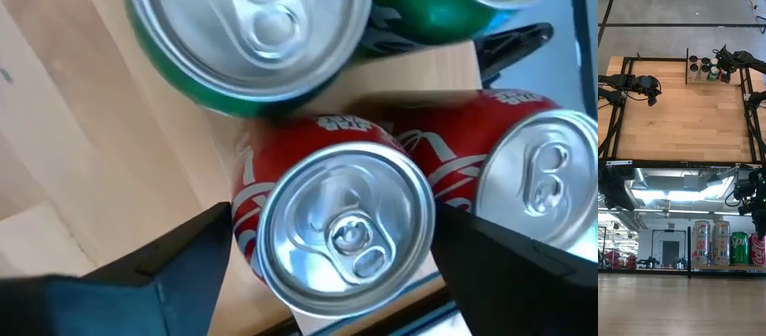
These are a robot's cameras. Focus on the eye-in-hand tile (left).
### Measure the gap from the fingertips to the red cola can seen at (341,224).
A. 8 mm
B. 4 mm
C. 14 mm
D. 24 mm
D

